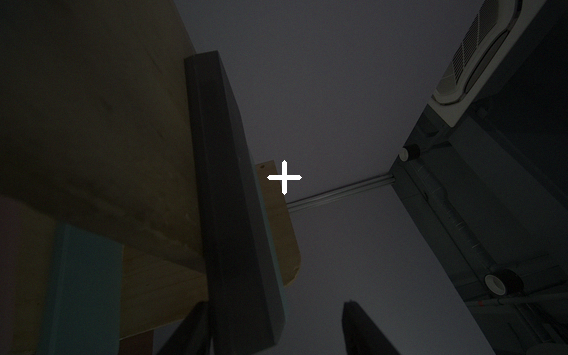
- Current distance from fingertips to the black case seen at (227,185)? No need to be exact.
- approx. 7 cm
